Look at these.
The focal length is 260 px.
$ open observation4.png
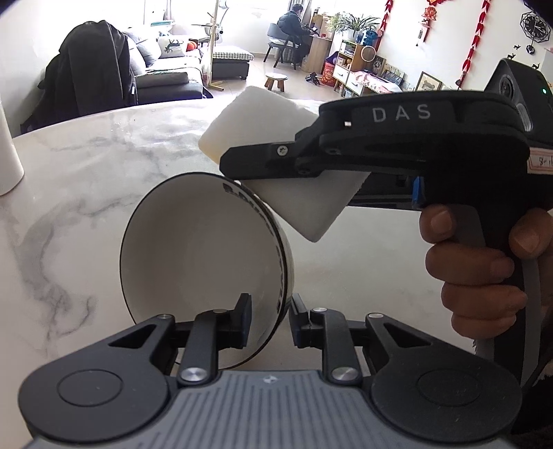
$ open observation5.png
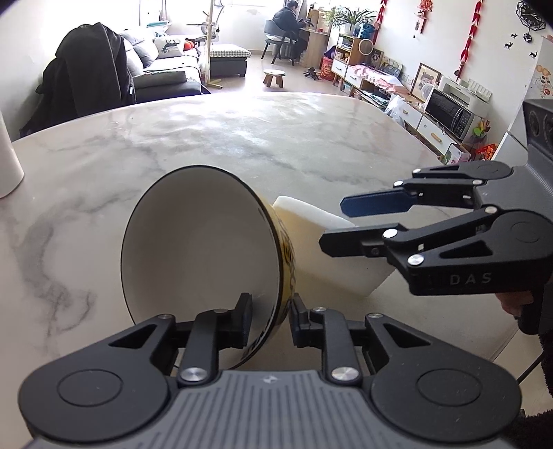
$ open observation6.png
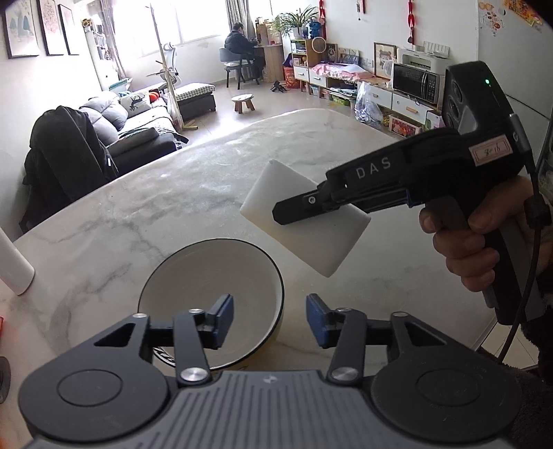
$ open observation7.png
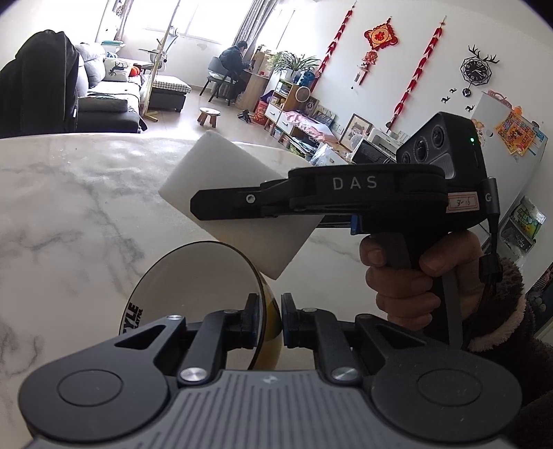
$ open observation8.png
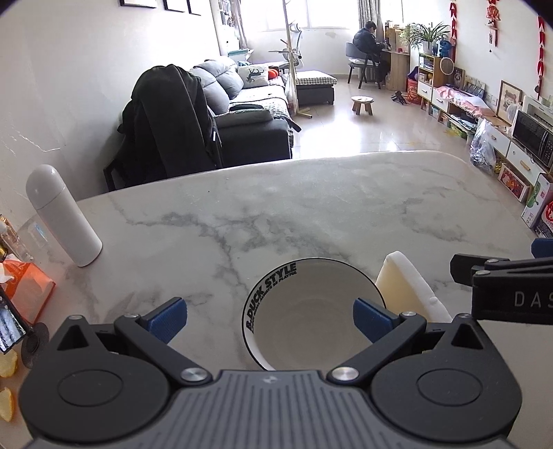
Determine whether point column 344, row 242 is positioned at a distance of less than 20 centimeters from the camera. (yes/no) No
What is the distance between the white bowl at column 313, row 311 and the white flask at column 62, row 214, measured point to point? About 37.4 centimeters
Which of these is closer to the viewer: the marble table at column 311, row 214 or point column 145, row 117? The marble table at column 311, row 214
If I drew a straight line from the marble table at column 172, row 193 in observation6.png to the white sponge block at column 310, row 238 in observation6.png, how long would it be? About 29.3 centimeters
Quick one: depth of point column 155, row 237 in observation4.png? About 15.1 centimeters
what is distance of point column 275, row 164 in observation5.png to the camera About 31.5 centimeters
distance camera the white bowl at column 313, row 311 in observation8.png About 22.3 centimeters
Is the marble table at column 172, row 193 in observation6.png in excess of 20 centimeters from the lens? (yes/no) Yes
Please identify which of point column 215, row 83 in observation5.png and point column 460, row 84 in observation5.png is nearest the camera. Point column 460, row 84 in observation5.png
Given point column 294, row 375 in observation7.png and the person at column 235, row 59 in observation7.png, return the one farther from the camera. The person at column 235, row 59 in observation7.png
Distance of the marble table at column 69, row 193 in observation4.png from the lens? About 24.6 centimeters
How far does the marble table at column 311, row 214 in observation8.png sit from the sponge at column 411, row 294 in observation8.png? About 20.1 centimeters
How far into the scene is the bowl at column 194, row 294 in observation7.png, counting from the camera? About 15.5 centimeters
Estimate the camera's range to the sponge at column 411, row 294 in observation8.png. About 19.9 centimeters
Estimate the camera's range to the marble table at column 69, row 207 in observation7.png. About 24.0 centimeters
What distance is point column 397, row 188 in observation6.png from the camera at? About 14.0 centimeters
